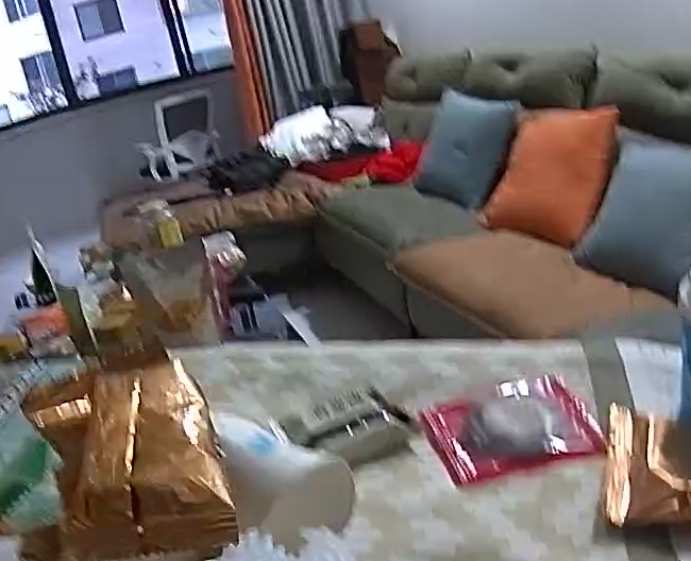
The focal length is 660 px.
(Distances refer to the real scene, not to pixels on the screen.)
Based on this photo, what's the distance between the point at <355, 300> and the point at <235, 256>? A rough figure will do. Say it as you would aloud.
Thirty inches
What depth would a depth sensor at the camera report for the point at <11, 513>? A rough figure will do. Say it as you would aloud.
Nine inches
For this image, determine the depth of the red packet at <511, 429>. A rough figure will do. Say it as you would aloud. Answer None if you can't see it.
Twelve inches
